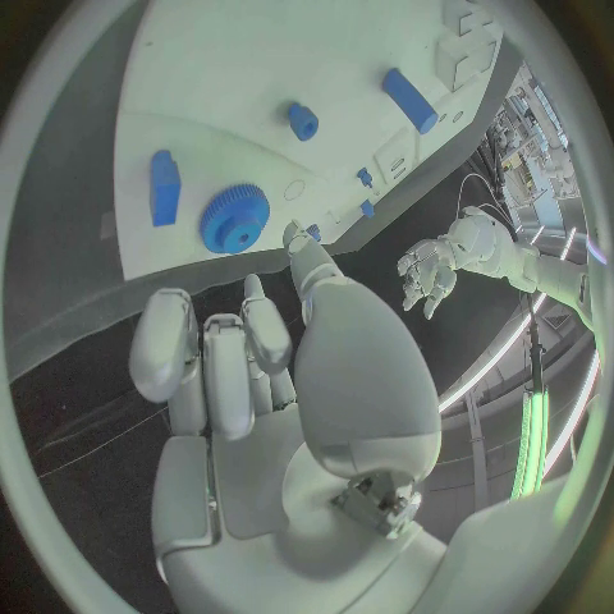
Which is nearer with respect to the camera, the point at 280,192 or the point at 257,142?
the point at 257,142

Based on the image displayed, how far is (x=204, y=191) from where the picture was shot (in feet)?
0.31

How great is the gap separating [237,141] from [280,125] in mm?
27

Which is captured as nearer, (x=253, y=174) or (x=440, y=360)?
(x=253, y=174)

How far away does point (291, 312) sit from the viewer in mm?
848

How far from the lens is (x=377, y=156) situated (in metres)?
0.17

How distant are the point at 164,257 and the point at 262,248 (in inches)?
5.08

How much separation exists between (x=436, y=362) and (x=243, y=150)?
1.32m

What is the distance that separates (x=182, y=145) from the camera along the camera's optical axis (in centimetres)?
6.1

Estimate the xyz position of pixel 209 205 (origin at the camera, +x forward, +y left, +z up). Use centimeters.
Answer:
(10.7, 6.7, 5.9)

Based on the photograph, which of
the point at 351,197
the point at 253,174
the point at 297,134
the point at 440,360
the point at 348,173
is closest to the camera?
the point at 297,134

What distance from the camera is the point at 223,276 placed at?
0.22 metres

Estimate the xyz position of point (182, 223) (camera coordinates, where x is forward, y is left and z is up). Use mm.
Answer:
(103, 87, 49)

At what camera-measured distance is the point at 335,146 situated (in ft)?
0.40

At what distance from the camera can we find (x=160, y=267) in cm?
12.0

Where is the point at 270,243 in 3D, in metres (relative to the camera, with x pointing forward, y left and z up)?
(0.223, 0.042, 0.068)

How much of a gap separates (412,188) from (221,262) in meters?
0.49

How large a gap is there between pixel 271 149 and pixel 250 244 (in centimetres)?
7.0

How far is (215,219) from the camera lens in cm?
10.9

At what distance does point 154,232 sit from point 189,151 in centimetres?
5.5

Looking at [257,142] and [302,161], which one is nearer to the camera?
[257,142]

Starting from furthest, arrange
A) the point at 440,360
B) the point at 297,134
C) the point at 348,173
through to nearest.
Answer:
the point at 440,360 > the point at 348,173 > the point at 297,134

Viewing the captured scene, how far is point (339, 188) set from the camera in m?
0.20
